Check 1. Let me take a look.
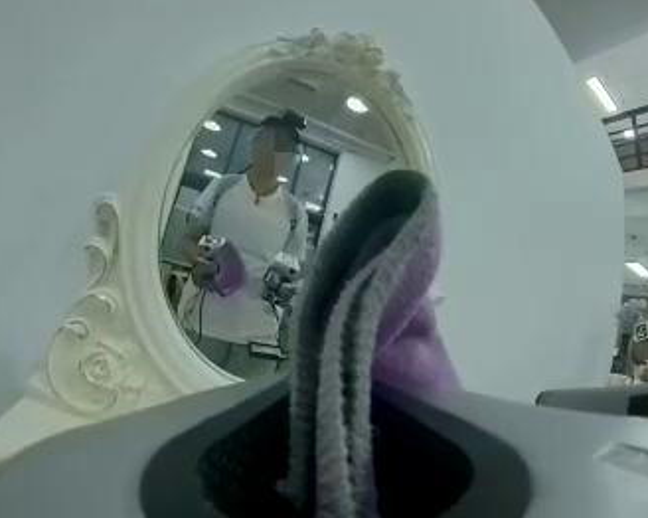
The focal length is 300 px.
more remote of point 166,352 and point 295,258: point 295,258
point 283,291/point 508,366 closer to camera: point 283,291
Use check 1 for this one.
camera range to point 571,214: 90.4 centimeters
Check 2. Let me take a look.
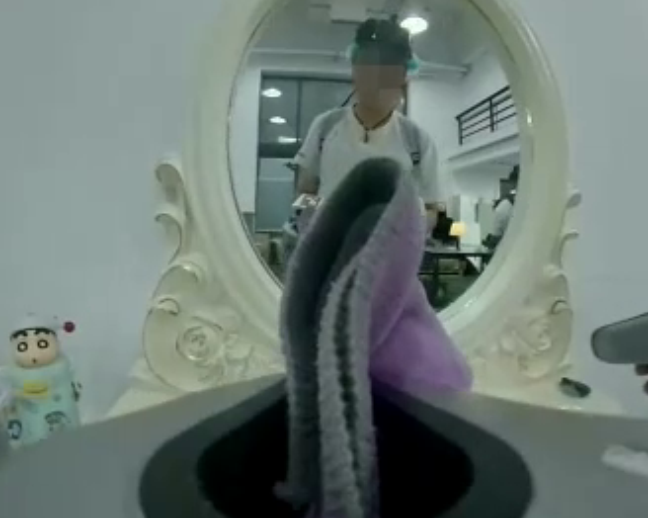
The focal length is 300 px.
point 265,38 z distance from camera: 34.6 centimeters
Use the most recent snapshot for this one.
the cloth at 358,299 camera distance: 7.7 centimeters
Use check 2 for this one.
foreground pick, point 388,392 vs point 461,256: point 388,392
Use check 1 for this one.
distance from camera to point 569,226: 89.6 centimeters
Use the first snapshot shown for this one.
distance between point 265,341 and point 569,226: 108.3 centimeters
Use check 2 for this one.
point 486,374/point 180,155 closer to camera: point 180,155
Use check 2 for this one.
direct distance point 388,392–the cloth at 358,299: 3.6 centimeters
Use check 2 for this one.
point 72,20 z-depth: 26.7 centimeters
